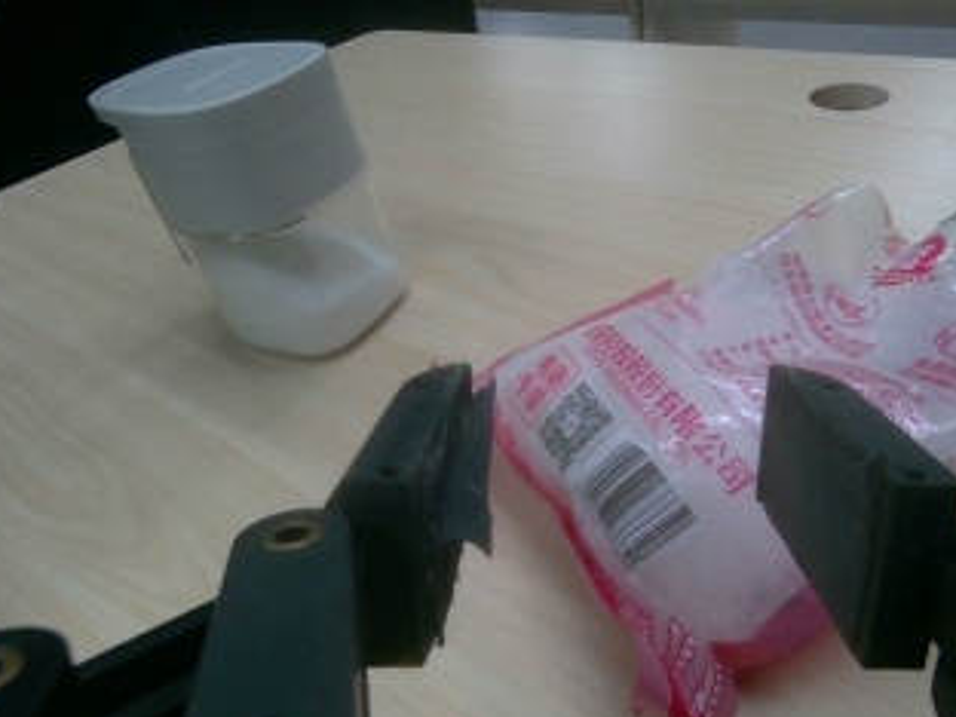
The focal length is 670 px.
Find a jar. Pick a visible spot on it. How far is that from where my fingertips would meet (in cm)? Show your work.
Where the fingertips would meet: pixel (609, 406), depth ~ 11.2 cm
Jar: pixel (261, 197), depth ~ 24.7 cm
Ahead = object depth - fingertip depth = 24.7 - 11.2 = 13.5 cm
Right of the fingertips ~ -11.8 cm
Down from the fingertips ~ -7.0 cm
Straight-line distance = sqrt(ahead**2 + right**2 + down**2) = sqrt(13.5**2 + (-11.8)**2 + (-7.0)**2) = 19.2 cm
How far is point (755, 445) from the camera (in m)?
0.161
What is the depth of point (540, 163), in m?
0.425
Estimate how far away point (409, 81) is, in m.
0.590
